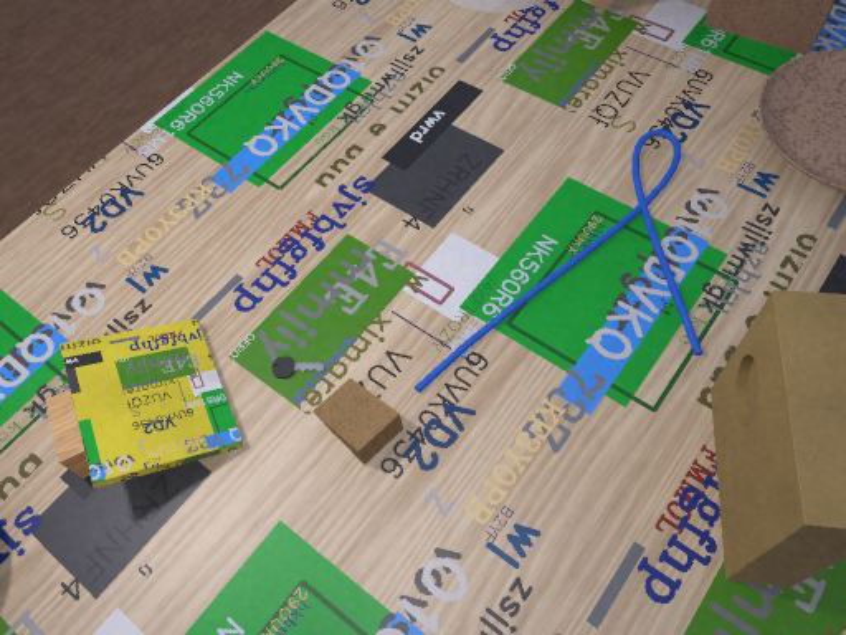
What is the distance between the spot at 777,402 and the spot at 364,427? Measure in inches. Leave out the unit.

10.8

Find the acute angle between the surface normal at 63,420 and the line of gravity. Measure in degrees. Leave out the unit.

0

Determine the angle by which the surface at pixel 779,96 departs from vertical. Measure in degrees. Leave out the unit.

59

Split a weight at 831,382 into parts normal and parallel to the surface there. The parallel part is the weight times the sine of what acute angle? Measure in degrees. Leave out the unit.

0

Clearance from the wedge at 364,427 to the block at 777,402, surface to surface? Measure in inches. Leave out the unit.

9.0

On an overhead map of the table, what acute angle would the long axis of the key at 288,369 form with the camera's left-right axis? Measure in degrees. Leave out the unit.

6

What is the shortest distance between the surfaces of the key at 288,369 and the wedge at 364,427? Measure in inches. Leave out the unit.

0.8

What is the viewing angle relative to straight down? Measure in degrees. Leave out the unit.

31

